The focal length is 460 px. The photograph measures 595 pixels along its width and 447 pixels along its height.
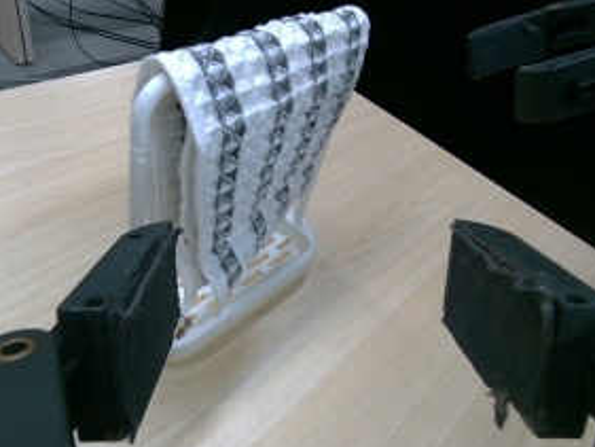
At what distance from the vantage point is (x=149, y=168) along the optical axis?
0.590 ft

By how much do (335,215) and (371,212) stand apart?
1.50 inches

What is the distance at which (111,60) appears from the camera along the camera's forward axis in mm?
1665

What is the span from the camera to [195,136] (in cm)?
16.5

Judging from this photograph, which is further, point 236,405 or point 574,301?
point 236,405

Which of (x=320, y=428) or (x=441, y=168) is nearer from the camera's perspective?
(x=320, y=428)

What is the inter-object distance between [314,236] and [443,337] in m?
0.126

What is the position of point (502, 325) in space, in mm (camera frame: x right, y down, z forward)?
(33, 17, 77)

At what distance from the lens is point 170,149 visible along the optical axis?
0.604ft

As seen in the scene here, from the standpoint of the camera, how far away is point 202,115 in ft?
0.544

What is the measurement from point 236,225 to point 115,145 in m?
0.254

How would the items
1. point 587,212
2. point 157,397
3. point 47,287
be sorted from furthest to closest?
point 587,212 → point 47,287 → point 157,397

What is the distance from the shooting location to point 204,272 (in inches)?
8.19

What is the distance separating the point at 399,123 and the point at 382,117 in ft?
0.073

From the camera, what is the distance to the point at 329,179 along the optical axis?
0.462 metres

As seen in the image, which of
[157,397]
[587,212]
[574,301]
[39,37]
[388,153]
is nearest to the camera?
[574,301]

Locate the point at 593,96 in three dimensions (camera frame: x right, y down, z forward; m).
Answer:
(0.115, -0.050, 0.183)

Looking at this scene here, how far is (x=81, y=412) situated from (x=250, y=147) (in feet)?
0.464

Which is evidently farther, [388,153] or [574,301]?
[388,153]

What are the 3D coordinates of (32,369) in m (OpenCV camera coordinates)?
(-0.034, 0.019, 0.057)

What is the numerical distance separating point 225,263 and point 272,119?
7.2cm

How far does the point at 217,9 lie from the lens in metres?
1.371

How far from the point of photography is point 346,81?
0.813 feet
